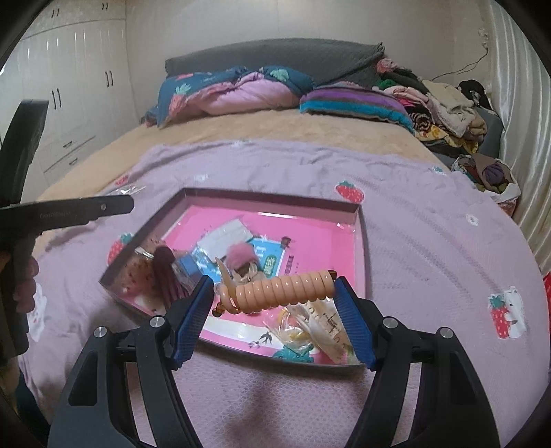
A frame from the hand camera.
Tell me the distance between the camera and the surface at column 159, row 210. Answer in cm. Number only.
30.5
distance camera the surface at column 384, row 349
Answer in cm. Number only.
6.1
What distance is the surface at column 157, row 176 from the camera at? Answer in cm. Number only.
46.4
Now determine: the surface at column 130, row 341 or the surface at column 257, row 171, which is farther from the camera?
surface at column 257, row 171
Distance from camera: which is greater, the surface at column 105, row 315 or the surface at column 327, row 58?
surface at column 327, row 58
Measure the straight-line distance from the surface at column 384, row 349 to the surface at column 257, row 171. Answer in cm. Number only.
42.5
Calculate the distance from the surface at column 159, row 210 to the surface at column 105, row 315. Answer in cm. Number only.
18.5
